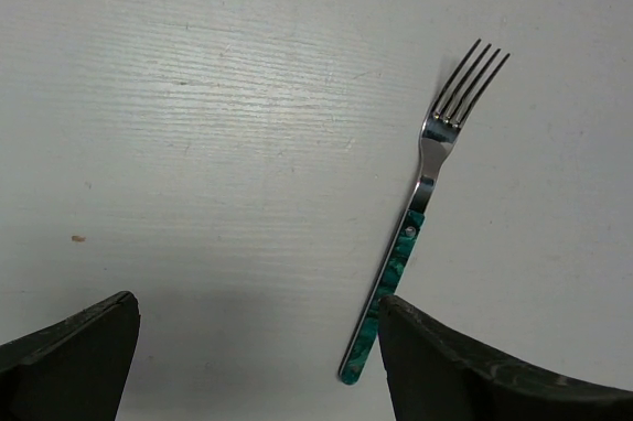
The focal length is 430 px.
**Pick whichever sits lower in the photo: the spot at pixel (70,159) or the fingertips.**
The fingertips.

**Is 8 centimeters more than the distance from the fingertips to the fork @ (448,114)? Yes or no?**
No.

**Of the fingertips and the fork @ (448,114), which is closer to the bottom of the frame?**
The fingertips.

